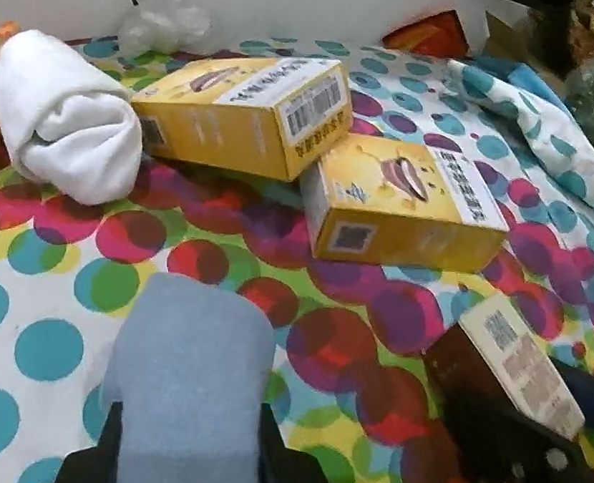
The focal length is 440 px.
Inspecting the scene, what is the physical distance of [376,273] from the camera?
7.03 inches

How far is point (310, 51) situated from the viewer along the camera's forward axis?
309 millimetres

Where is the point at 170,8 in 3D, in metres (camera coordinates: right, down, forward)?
(-0.070, -0.151, 0.244)

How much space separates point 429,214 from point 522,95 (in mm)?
176

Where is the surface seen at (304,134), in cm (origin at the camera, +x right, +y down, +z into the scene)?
(0.4, -3.7, 15.0)

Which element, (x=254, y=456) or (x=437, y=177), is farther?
(x=437, y=177)

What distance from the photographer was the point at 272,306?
0.156m

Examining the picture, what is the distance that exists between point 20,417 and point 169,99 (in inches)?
5.09

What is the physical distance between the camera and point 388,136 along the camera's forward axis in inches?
9.90

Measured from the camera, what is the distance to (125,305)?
0.143 m

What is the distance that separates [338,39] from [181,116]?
0.747 feet

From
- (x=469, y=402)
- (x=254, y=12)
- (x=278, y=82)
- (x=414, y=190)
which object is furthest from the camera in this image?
(x=254, y=12)

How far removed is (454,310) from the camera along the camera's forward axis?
0.579 feet

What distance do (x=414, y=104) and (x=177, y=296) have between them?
0.240 meters

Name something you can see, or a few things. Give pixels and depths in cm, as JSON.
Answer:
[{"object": "rolled white sock", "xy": [72, 132], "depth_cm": 14.6}]

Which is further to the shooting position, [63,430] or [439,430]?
[439,430]

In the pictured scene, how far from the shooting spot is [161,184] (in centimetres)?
18.4

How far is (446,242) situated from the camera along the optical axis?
0.568 feet
